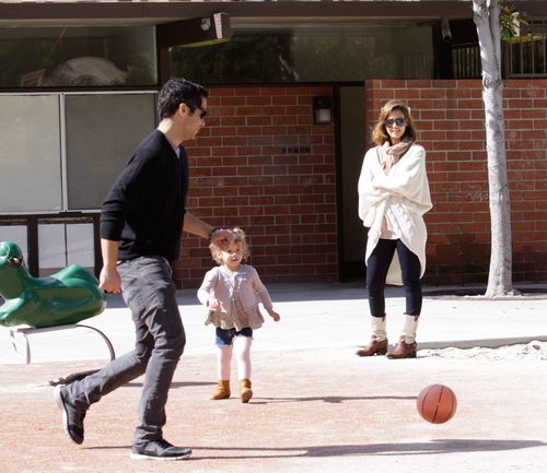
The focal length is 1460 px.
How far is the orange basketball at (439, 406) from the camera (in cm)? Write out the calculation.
Endpoints: (416, 404), (457, 404)
Physical span ≈ 22.6 cm
Apparent span = 457 - 416 = 41 px
Depth = focal length · physical span / apparent span = 1460 · 22.6 / 41 = 804.8 cm
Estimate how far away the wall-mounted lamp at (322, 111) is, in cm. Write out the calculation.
Endpoints: (322, 95), (322, 124)
Physical span ≈ 39.1 cm
Apparent span = 124 - 95 = 29 px
Depth = focal length · physical span / apparent span = 1460 · 39.1 / 29 = 1968.5 cm
